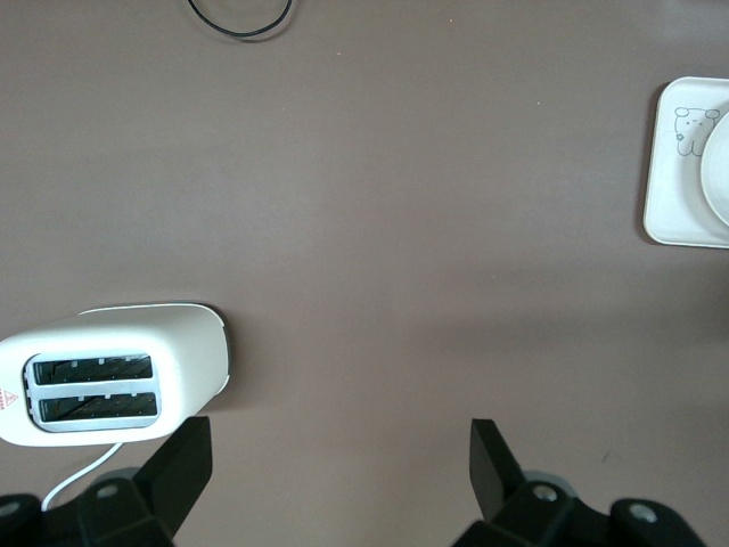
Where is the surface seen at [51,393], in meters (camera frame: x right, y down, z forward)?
(-0.350, 0.128, 0.484)

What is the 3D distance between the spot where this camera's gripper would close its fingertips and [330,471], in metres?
0.529

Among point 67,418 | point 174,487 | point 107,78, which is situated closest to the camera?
point 174,487

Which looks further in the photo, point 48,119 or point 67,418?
point 48,119

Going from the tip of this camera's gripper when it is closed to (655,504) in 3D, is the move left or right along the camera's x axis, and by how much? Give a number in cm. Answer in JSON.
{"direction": "right", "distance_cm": 7.4}

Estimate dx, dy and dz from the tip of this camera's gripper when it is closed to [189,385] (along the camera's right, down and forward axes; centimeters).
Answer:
(-19.0, 5.9, 33.1)

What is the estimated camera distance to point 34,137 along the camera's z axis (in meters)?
0.602

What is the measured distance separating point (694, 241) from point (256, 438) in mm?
675

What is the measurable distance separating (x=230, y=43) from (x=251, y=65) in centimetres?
3.9

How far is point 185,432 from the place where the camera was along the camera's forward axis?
136 mm

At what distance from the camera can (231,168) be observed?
0.605m

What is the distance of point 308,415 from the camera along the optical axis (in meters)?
0.637

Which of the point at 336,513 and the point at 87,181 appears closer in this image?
the point at 87,181

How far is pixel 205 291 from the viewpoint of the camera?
62.1 cm

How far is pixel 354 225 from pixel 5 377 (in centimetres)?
43.5

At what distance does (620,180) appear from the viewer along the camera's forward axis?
603mm

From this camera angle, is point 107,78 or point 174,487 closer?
point 174,487

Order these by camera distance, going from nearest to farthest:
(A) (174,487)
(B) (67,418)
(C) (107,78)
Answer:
(A) (174,487) < (B) (67,418) < (C) (107,78)

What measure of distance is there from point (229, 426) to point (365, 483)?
0.705 feet

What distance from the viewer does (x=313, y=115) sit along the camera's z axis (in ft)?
1.961

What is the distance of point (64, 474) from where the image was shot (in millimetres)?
645

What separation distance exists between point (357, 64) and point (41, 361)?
0.525m

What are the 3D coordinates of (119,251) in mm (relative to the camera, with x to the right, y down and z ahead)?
(-350, -38, 616)

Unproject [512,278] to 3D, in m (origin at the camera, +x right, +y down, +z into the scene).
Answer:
(0.201, 0.000, 0.617)

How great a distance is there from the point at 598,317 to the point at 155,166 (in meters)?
0.653

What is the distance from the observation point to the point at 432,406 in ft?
2.080

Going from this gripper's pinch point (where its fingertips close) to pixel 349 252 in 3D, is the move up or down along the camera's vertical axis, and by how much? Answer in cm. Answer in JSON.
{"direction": "up", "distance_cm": 9.8}
